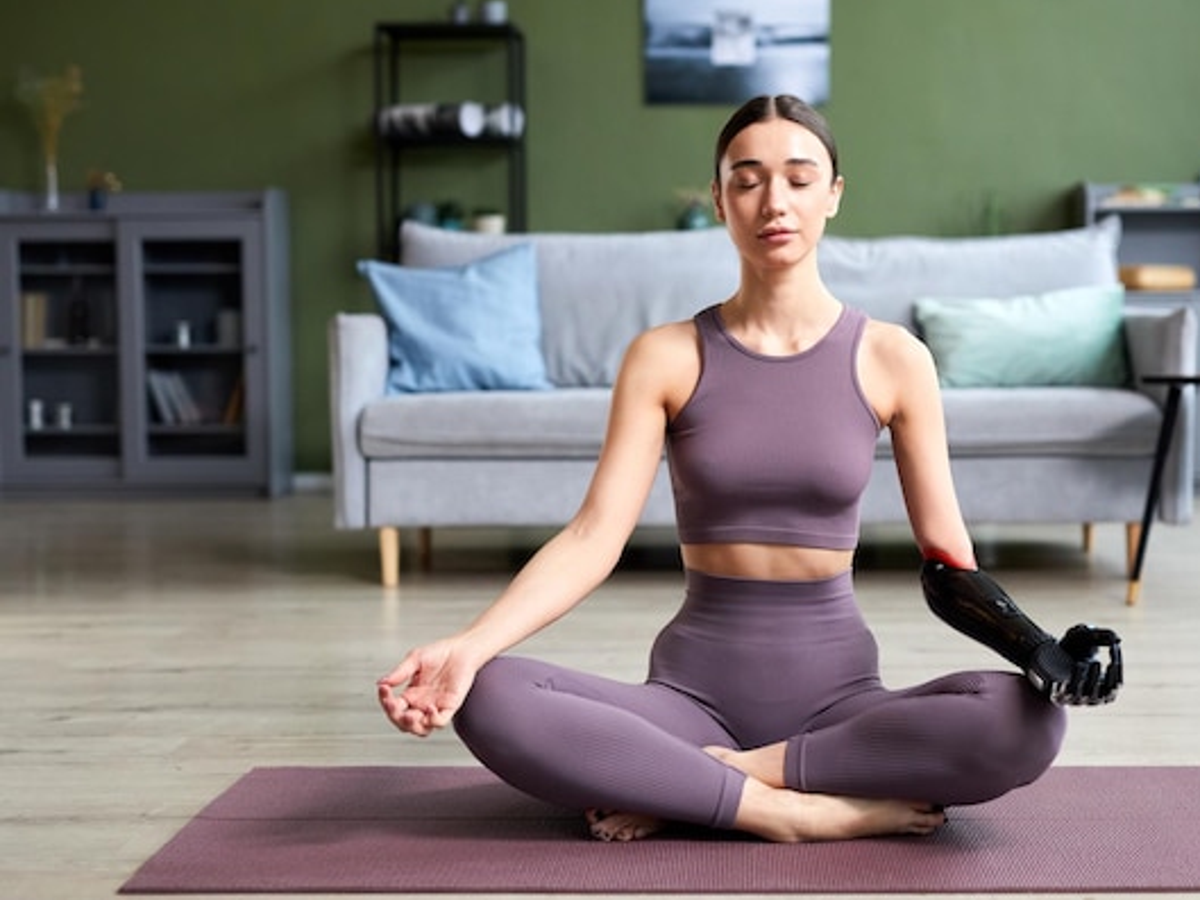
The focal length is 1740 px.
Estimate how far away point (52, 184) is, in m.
6.56
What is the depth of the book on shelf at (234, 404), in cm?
650.8
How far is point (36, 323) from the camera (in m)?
6.49
